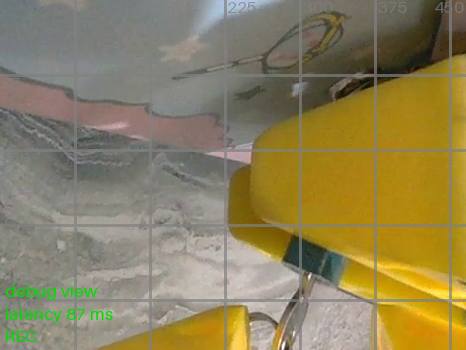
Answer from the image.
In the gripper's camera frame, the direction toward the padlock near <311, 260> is up.
